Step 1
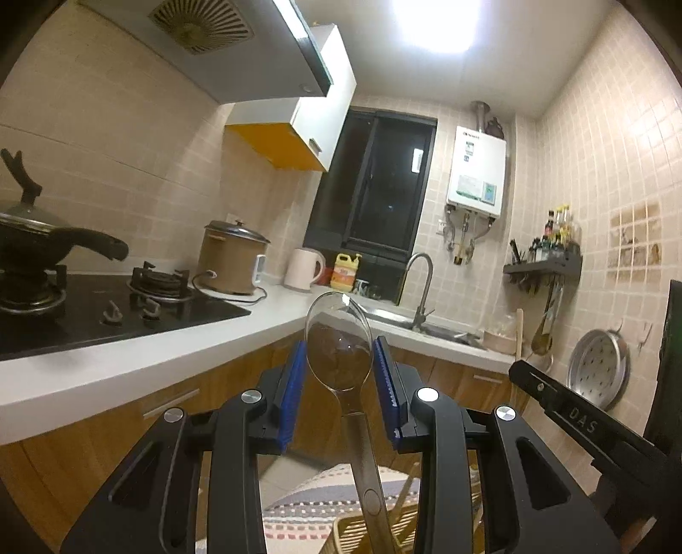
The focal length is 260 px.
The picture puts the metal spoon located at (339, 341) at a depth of one hundred twenty-three millimetres.
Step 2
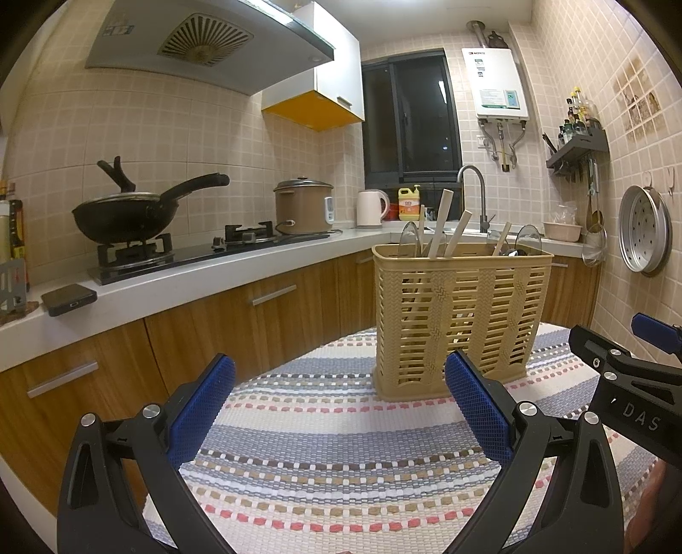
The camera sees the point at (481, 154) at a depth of one thousand five hundred two millimetres.
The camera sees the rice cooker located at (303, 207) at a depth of one thousand two hundred fifteen millimetres.
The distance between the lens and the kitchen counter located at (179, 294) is three hundred eighty-six millimetres.
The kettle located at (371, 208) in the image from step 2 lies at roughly one thousand nine hundred seven millimetres from the camera.
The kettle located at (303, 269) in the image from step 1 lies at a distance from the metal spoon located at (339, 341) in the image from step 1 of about one thousand six hundred five millimetres.
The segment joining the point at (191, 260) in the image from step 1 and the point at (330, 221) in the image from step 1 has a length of one thousand one hundred seventy-six millimetres.
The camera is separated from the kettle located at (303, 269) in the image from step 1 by one thousand seven hundred five millimetres.
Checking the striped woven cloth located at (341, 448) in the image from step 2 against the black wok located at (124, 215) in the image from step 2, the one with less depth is the striped woven cloth.
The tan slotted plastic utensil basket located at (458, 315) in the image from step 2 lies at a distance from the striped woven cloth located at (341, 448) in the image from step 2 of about one hundred fifty-six millimetres.
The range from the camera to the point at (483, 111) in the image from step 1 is one thousand four hundred fifty-six millimetres.
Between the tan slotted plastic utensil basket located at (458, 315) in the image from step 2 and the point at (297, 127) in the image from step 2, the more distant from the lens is the point at (297, 127) in the image from step 2.
